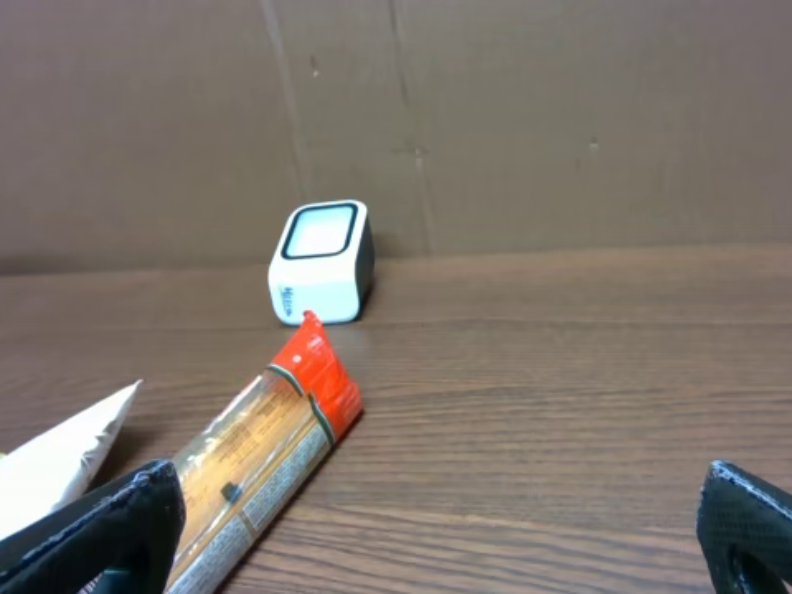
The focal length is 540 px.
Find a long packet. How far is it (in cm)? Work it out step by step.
Pixel: (246, 462)
Endpoints: (208, 426), (291, 494)
Size in the image = √((291 - 208)² + (494 - 426)²) = 107 px
True size ≈ 6.3 cm
Distance = focal length · true size / size in the image = 540 · 6.3 / 107 = 31.8 cm
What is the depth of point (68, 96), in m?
0.68
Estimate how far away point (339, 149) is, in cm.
63.2
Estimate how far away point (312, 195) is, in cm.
66.8
